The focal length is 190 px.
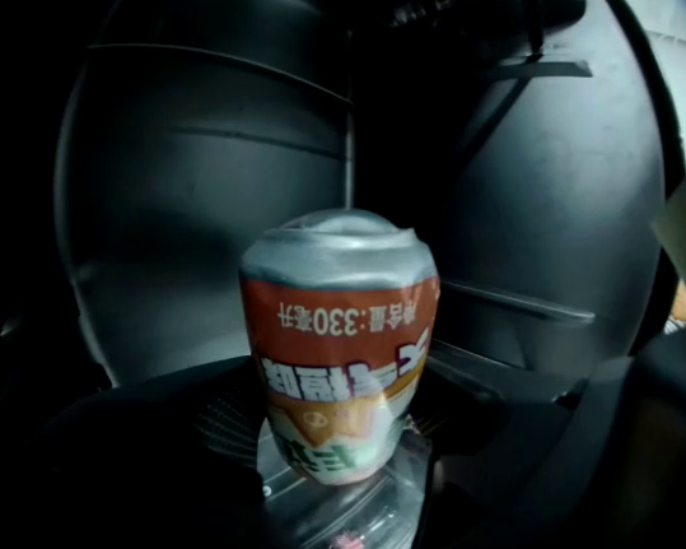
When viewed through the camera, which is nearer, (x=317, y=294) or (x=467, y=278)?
(x=317, y=294)

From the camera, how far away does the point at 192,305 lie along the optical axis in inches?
4.91

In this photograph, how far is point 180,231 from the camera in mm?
107

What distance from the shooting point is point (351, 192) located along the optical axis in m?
0.206

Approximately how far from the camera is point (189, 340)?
0.126 metres

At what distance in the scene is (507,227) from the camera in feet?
0.390

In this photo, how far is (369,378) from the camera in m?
0.053

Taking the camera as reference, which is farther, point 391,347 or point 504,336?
point 504,336

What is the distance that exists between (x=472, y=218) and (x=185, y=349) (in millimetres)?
258

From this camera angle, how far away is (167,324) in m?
0.113

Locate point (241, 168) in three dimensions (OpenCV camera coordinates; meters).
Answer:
(-0.078, -0.081, 0.124)

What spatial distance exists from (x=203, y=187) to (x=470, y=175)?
0.674ft

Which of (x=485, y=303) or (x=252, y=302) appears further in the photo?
(x=485, y=303)

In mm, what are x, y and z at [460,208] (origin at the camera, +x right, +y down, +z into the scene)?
(98, -53, 141)

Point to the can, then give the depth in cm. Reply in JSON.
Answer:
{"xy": [339, 344], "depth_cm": 4.9}

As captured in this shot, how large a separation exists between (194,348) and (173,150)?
153 millimetres

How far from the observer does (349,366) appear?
0.166 ft

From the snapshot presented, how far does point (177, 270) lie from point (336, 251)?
0.439 ft
